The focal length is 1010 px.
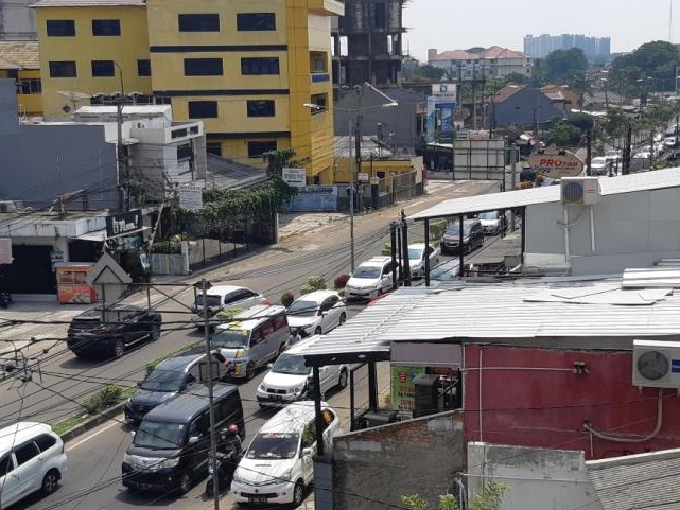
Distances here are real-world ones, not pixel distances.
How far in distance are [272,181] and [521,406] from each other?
31718mm

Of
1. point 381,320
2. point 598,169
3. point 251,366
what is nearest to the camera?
point 381,320

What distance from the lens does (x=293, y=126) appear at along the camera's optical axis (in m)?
51.8

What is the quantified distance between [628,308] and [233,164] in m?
36.3

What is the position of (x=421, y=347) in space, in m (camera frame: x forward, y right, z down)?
(12.83, 1.04, 1.17)

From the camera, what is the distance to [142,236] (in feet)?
117

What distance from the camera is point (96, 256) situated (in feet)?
110

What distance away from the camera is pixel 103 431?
2082 cm

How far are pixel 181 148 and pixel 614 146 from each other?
155 ft

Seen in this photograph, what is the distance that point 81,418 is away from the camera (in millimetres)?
21159

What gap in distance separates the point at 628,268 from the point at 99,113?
29.2 metres

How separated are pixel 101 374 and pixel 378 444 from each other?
12.8 m

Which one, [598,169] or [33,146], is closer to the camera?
[33,146]

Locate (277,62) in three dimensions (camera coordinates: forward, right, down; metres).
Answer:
(51.11, -3.15, -9.74)

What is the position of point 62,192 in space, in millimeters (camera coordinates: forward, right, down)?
(37243, -10153, -2288)

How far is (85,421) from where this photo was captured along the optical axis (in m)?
21.0

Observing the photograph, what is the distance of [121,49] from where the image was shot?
54.5 metres

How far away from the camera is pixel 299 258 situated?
3983 cm

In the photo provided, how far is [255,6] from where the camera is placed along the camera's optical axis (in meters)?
50.6

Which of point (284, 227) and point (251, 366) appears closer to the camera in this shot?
point (251, 366)

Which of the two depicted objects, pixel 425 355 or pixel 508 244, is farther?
pixel 508 244

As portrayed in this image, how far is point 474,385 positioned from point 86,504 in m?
7.77

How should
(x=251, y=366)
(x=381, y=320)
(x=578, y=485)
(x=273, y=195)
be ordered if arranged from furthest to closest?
(x=273, y=195) > (x=251, y=366) > (x=381, y=320) > (x=578, y=485)
